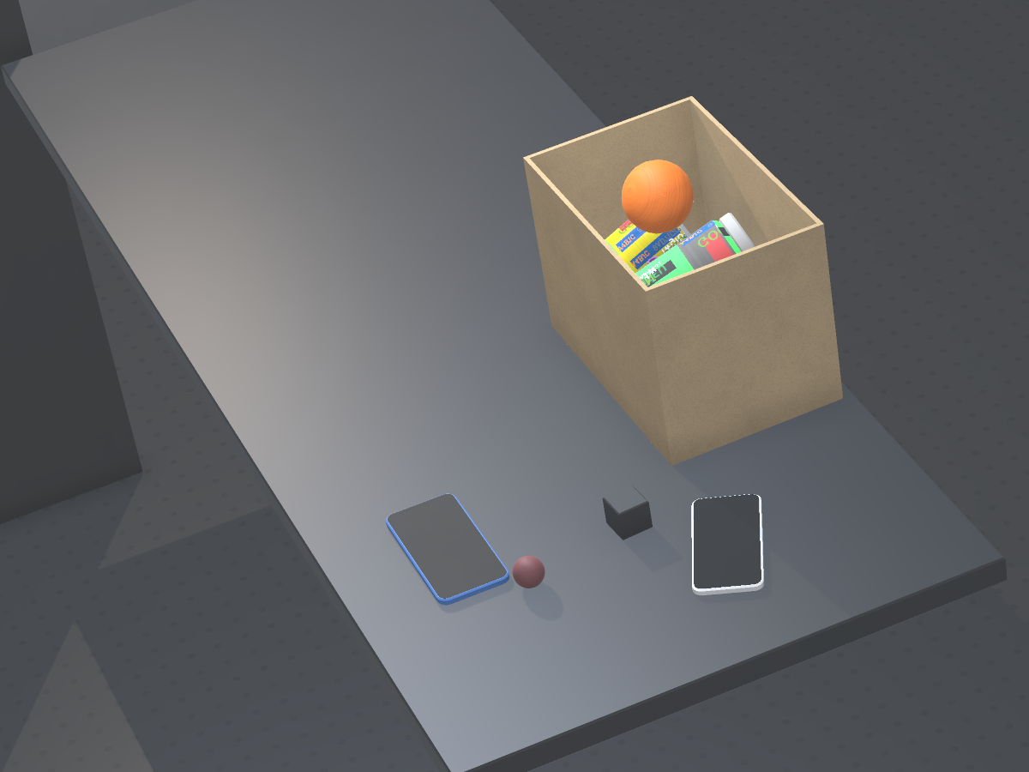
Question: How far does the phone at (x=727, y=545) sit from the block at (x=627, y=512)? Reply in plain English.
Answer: Close to 11 centimeters.

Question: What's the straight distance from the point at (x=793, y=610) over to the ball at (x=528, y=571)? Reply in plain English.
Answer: Roughly 27 centimeters.

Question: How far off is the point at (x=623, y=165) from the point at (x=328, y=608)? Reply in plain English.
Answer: About 107 centimeters apart.

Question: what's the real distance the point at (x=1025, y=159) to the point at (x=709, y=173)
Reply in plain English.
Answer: About 157 centimeters, straight-line.

